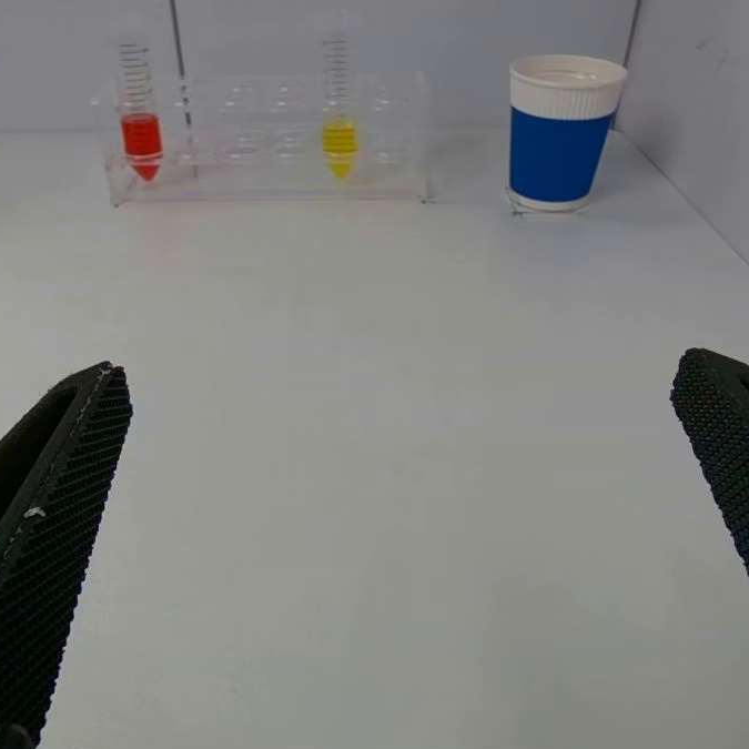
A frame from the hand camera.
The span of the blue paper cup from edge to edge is 0.063 metres.
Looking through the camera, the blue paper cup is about 0.454 metres away.
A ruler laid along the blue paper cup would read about 0.111 metres.
